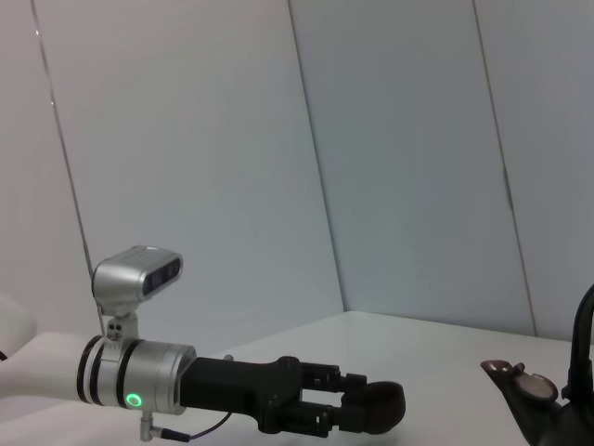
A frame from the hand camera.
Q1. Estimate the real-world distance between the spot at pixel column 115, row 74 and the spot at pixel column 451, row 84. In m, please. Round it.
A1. approx 0.46 metres

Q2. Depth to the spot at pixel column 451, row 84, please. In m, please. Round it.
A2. 0.71 metres.

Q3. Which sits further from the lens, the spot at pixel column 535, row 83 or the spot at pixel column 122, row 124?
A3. Farther: the spot at pixel column 122, row 124

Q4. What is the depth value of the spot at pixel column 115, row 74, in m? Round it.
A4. It's about 0.81 metres away.

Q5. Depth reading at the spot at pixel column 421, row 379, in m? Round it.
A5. 0.60 metres from the camera.

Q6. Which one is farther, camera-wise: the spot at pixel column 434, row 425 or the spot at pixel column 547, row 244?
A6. That would be the spot at pixel column 547, row 244.

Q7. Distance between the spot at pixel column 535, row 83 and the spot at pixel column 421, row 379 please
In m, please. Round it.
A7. That's roughly 0.34 metres.

